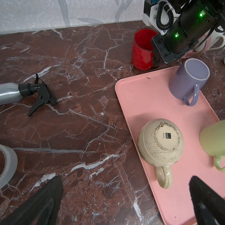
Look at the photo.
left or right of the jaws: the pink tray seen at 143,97 Right.
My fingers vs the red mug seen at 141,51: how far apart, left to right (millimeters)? 47 mm right.
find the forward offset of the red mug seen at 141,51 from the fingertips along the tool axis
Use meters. 0.339 m.
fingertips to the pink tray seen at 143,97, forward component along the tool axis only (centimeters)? 30.6 cm.
